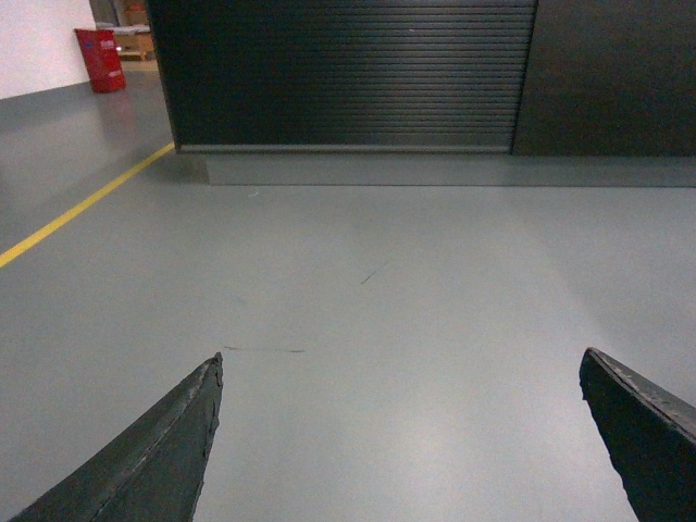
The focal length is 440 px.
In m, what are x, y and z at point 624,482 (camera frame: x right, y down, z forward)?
(0.051, 0.040, 0.082)

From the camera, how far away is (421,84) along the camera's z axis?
154.5cm

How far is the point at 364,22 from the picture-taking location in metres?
1.454

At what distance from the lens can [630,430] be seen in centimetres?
8.0

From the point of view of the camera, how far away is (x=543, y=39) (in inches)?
57.26

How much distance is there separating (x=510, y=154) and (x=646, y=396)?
1715 mm

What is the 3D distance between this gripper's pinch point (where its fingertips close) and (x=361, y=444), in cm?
71.7

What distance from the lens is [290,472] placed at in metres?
0.713

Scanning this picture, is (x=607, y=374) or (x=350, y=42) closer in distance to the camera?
(x=607, y=374)

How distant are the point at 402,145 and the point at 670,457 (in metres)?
1.657

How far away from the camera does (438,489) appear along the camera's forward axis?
2.265ft

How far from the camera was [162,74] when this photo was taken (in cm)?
155.7

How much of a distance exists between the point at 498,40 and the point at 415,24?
285 millimetres

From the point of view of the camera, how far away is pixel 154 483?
0.073 metres

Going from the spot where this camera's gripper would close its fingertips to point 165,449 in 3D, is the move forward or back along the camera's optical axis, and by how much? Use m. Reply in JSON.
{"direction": "back", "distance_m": 0.026}

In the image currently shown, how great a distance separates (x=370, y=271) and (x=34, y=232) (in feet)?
3.901

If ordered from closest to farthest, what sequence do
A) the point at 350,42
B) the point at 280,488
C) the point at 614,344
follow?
1. the point at 280,488
2. the point at 614,344
3. the point at 350,42

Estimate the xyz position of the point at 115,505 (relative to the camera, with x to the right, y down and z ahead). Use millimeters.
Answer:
(-36, 35, 64)

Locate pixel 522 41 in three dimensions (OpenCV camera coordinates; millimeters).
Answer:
(560, -768, 1466)

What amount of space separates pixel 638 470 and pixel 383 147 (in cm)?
165.2

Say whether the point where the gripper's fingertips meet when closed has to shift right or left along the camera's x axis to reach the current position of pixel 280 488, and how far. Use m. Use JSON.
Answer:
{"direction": "left", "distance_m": 0.130}

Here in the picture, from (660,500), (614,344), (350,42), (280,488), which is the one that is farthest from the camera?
(350,42)

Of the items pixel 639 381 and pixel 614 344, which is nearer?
pixel 639 381

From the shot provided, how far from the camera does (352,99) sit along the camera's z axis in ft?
5.175

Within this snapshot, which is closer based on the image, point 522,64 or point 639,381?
point 639,381

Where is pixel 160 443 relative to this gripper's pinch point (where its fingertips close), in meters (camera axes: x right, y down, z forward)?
(-0.042, 0.007, -0.027)
